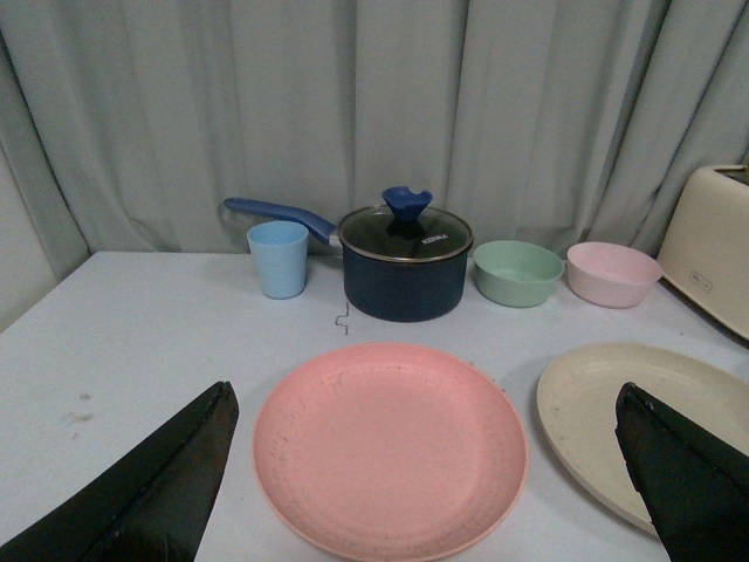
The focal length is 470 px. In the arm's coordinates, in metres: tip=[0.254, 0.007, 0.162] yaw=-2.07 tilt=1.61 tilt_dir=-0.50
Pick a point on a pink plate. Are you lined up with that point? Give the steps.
Pink plate: at (391, 450)
Spot straight below the gripper: below the image
Gap right in the image: about 0.017 m
Gap up in the image: about 0.215 m
Image right, in the arm's axes = (cos(yaw), sin(yaw)) = (cos(-2.07), sin(-2.07)) = (-0.479, -0.878)
Image up, in the arm's axes = (-sin(yaw), cos(yaw)) = (0.878, -0.479)
Move = gap right * image right + gap up * image up = 0.017 * (-0.479, -0.878) + 0.215 * (0.878, -0.479) = (0.181, -0.118) m
New position = tip + move = (0.254, 0.007) + (0.181, -0.118) = (0.435, -0.111) m
Length of the move = sqrt(0.181^2 + (-0.118)^2) = 0.216 m
Lined up (within 0.02 m)? 0.216 >= 0.02, so no
